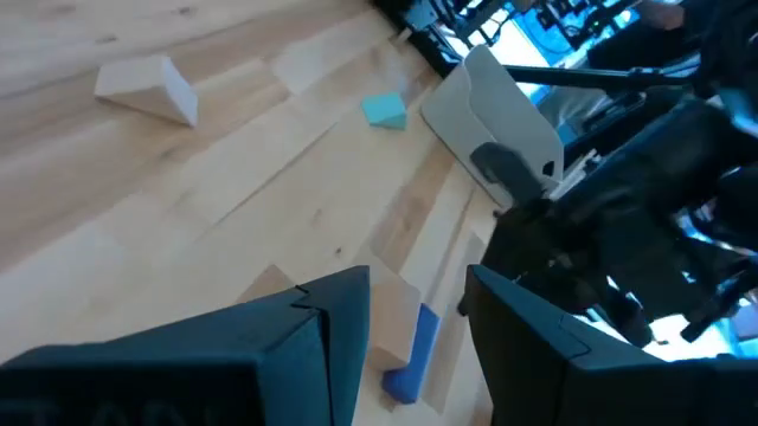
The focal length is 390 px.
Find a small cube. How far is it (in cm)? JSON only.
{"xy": [383, 107], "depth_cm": 41.6}
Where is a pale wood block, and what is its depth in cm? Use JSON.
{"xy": [143, 83], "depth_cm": 23.3}
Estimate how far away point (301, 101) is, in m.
0.352
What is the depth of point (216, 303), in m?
0.224
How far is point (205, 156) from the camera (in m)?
0.262
